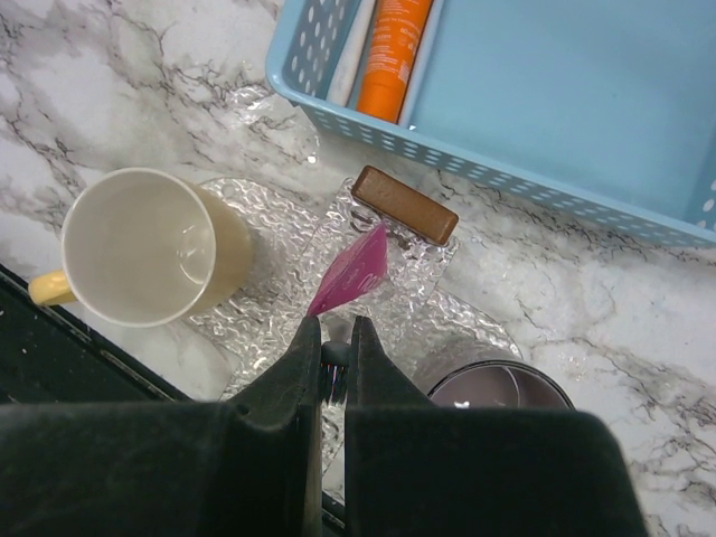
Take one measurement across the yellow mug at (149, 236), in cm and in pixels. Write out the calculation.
Physical size ~ 7.9 cm
Edges: (127, 326), (165, 174)
Size in the image = sqrt((165 - 127)**2 + (326 - 174)**2) = 157 px
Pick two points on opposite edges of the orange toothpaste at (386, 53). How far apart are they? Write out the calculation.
Physical size ~ 3.0 cm
Edges: (369, 49), (413, 61)
Size in the image = sqrt((413 - 369)**2 + (61 - 49)**2) = 46 px
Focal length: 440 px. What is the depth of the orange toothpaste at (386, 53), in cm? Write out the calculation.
Distance from the camera = focal length * physical size / size in the image = 440 * 3.0 / 46 = 28.7 cm
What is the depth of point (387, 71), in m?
0.28
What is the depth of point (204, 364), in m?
0.33
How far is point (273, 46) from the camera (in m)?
0.23
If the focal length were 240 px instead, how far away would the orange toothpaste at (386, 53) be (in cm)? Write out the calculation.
Distance from the camera = focal length * physical size / size in the image = 240 * 3.0 / 46 = 15.7 cm
